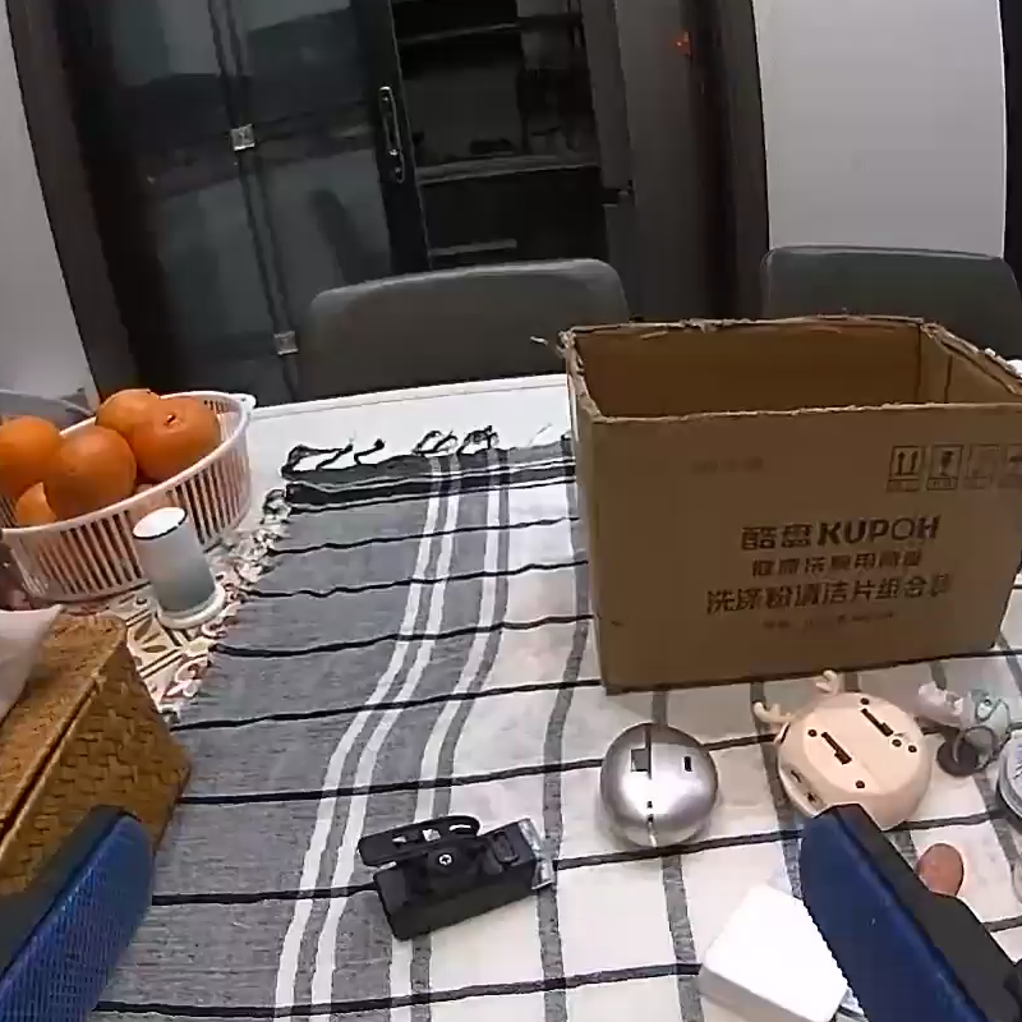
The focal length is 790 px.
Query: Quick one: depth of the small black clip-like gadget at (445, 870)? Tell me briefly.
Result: Measured from the camera, the small black clip-like gadget at (445, 870) is 29.5 cm away.
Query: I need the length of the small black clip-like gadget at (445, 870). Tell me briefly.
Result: Tip to tip, the small black clip-like gadget at (445, 870) measures about 6.9 cm.
